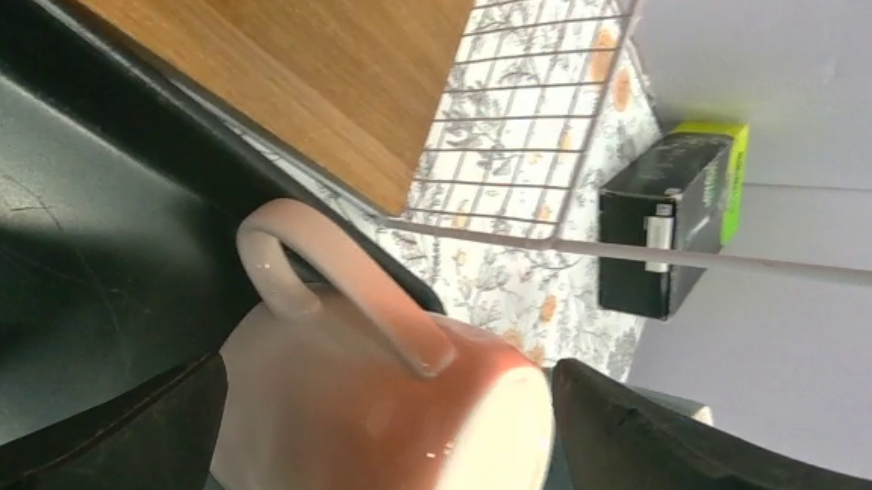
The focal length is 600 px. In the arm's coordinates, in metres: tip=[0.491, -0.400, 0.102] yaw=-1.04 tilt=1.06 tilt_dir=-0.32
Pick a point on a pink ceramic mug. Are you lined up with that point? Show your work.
Pink ceramic mug: pixel (385, 431)
Going straight down, the gripper lands at: (207, 319)
Error right in the image ≈ -0.002 m
Error up in the image ≈ -0.016 m
Image right, in the arm's axes = (cos(yaw), sin(yaw)) = (cos(-1.04), sin(-1.04)) = (0.506, -0.862)
Image up, in the arm's axes = (-sin(yaw), cos(yaw)) = (0.862, 0.506)
Move = error right · image right + error up · image up = -0.002 · (0.506, -0.862) + (-0.016) · (0.862, 0.506) = (-0.015, -0.006) m
Target = tip + move = (0.491, -0.400) + (-0.015, -0.006) = (0.476, -0.406) m
Distance to move = √((-0.015)² + (-0.006)²) = 0.016 m
Lined up (within 0.02 m)? 0.016 < 0.02, so yes
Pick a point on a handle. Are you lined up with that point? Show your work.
Handle: pixel (291, 223)
Going straight down, the gripper lands at: (207, 319)
Error right in the image ≈ 0.004 m
Error up in the image ≈ 0.034 m
Image right, in the arm's axes = (cos(yaw), sin(yaw)) = (cos(-1.04), sin(-1.04)) = (0.506, -0.862)
Image up, in the arm's axes = (-sin(yaw), cos(yaw)) = (0.862, 0.506)
Move = error right · image right + error up · image up = 0.004 · (0.506, -0.862) + 0.034 · (0.862, 0.506) = (0.031, 0.014) m
Target = tip + move = (0.491, -0.400) + (0.031, 0.014) = (0.522, -0.386) m
Distance to move = √(0.031² + 0.014²) = 0.034 m
Lined up (within 0.02 m)? 0.034 ≥ 0.02, so no
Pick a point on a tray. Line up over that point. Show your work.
Tray: pixel (87, 197)
Going straight down, the gripper lands at: (207, 319)
Error right in the image ≈ -0.034 m
Error up in the image ≈ 0.042 m
Image right, in the arm's axes = (cos(yaw), sin(yaw)) = (cos(-1.04), sin(-1.04)) = (0.506, -0.862)
Image up, in the arm's axes = (-sin(yaw), cos(yaw)) = (0.862, 0.506)
Move = error right · image right + error up · image up = -0.034 · (0.506, -0.862) + 0.042 · (0.862, 0.506) = (0.019, 0.051) m
Target = tip + move = (0.491, -0.400) + (0.019, 0.051) = (0.510, -0.349) m
Distance to move = √(0.019² + 0.051²) = 0.054 m
Lined up to begin with (within 0.02 m)? 0.054 ≥ 0.02, so no
